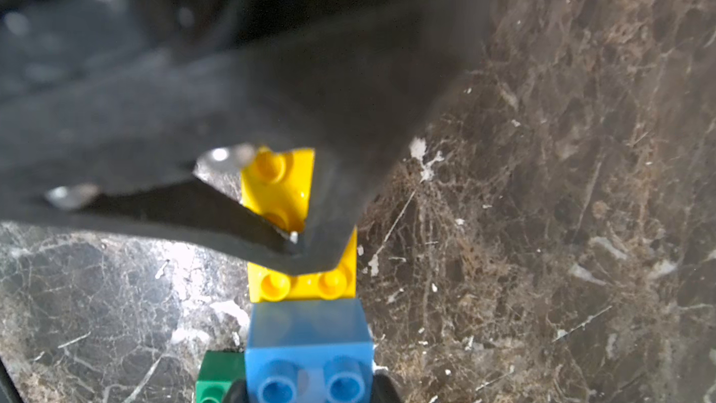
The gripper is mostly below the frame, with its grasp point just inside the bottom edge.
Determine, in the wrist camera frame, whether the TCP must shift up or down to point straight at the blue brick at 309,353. up
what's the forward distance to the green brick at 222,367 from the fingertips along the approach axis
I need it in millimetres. 53
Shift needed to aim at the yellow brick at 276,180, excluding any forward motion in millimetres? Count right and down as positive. [-10, -52]
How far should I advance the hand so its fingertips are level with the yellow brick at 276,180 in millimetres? 22
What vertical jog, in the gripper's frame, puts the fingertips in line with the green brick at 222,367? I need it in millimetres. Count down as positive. 53
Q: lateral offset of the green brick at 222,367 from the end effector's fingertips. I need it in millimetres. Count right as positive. -44
